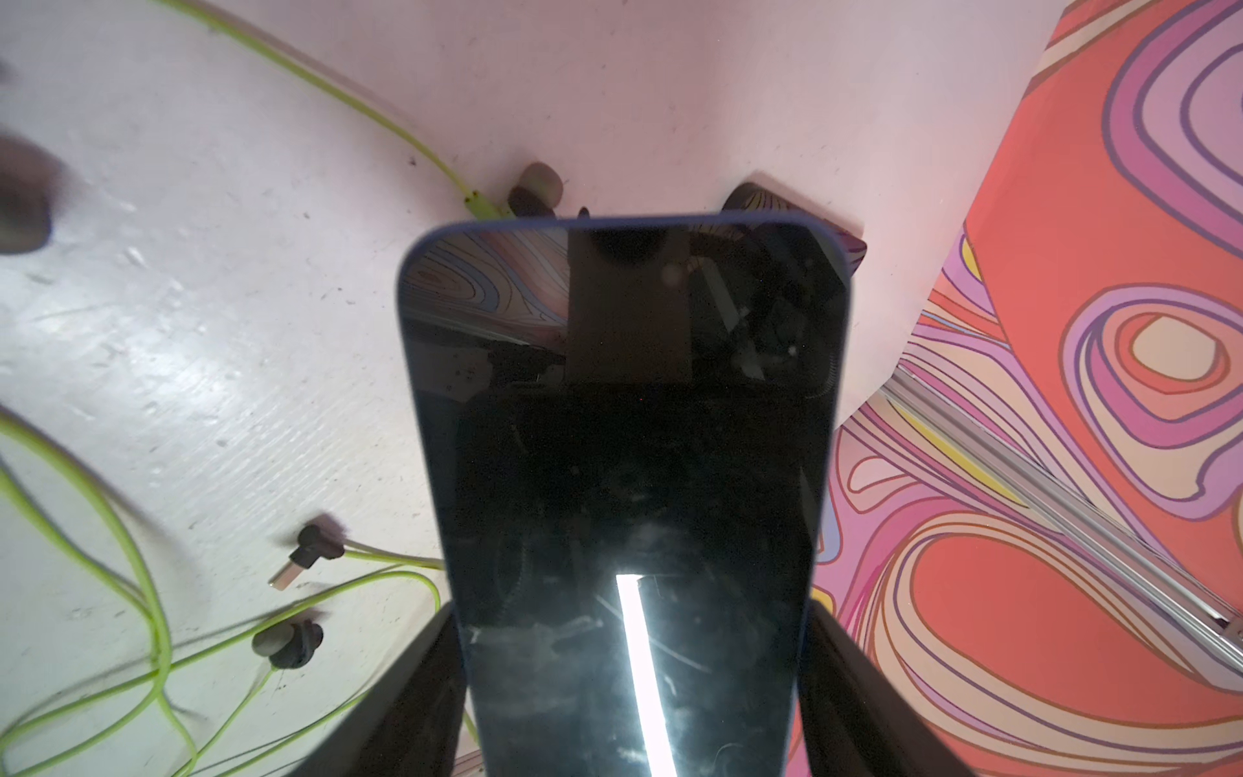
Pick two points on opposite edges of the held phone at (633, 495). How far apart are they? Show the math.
Real span ~ 7.3 cm
Endpoints: (431, 495), (823, 495)
Apparent span = 823 - 431 = 392 px
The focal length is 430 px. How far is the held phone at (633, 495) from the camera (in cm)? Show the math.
Depth = focal length * real span / apparent span = 430 * 7.3 / 392 = 8.0 cm
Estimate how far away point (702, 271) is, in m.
0.069
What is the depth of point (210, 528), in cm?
12.9
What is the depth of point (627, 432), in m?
0.079
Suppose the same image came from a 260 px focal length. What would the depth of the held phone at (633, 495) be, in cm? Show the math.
Depth = focal length * real span / apparent span = 260 * 7.3 / 392 = 4.8 cm
